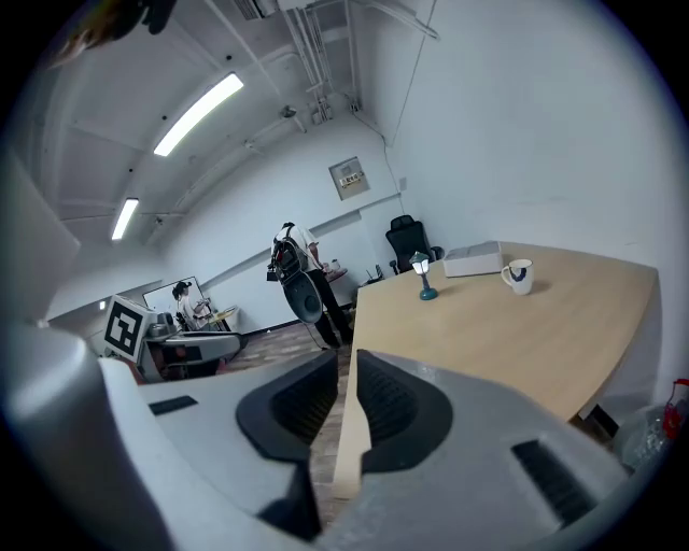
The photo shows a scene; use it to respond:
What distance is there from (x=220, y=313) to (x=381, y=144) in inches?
165.10

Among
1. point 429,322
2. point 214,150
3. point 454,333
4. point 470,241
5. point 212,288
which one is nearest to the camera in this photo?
point 454,333

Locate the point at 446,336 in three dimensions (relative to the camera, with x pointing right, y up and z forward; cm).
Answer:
(27.3, -17.7, 37.9)

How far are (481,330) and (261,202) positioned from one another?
3016mm

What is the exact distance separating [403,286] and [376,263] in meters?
1.645

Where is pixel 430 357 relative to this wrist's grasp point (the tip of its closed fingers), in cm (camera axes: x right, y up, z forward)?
(21.3, -15.8, 23.2)

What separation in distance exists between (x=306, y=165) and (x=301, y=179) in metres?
0.232

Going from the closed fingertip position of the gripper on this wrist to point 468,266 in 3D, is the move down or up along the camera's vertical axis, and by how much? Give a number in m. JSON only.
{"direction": "up", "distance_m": 0.071}

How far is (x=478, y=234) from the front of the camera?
3.334 ft

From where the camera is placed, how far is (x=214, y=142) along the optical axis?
5.477 ft

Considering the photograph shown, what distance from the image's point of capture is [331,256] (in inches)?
99.88

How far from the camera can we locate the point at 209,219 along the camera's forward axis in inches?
102.15

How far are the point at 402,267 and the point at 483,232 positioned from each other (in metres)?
1.186

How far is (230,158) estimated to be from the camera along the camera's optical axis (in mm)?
2028

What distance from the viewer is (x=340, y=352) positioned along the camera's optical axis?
64.50 inches

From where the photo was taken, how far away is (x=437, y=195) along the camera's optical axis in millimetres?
1381

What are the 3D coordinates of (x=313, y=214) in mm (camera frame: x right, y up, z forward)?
(-470, 851, 2372)

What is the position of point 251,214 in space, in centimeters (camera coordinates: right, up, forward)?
(-160.3, 96.2, 248.8)

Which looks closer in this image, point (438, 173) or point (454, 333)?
point (454, 333)

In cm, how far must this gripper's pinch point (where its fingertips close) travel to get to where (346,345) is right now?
178.4

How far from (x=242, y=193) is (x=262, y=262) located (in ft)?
4.200

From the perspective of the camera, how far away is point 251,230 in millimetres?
2554

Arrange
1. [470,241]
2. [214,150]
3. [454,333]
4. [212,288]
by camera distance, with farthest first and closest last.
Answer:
[212,288], [214,150], [470,241], [454,333]

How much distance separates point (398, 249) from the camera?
2.113 m

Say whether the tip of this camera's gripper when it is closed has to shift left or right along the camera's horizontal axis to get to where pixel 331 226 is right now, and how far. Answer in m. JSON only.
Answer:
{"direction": "left", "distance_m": 0.204}

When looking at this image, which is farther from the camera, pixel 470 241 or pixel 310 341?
pixel 310 341

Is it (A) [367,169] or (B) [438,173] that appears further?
(A) [367,169]
